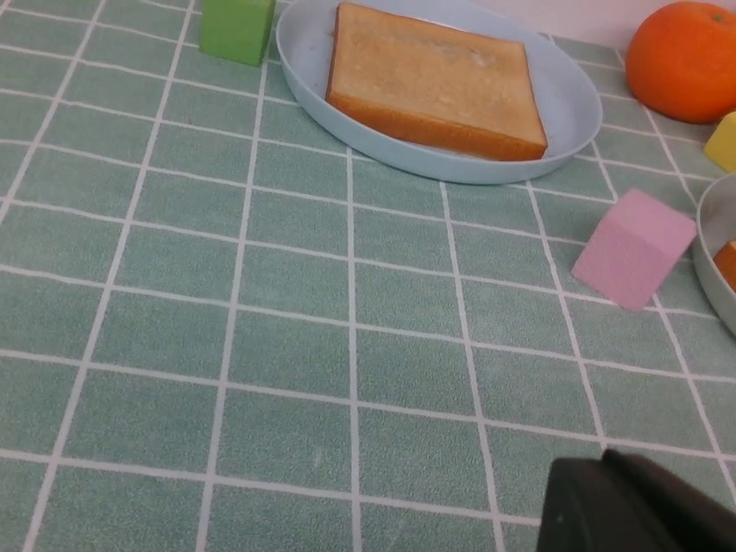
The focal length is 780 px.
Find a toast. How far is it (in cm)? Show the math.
Pixel: (431, 84)
Opposite edges: (331, 61), (537, 109)
Size in pixels = sqrt((537 - 331)^2 + (109 - 61)^2) = 212 px
Physical size ≈ 11.4 cm
Depth = focal length * physical size / size in pixels = 780 * 11.4 / 212 = 41.9 cm
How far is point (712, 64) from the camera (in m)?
0.459
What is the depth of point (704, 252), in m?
0.360
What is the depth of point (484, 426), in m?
0.284
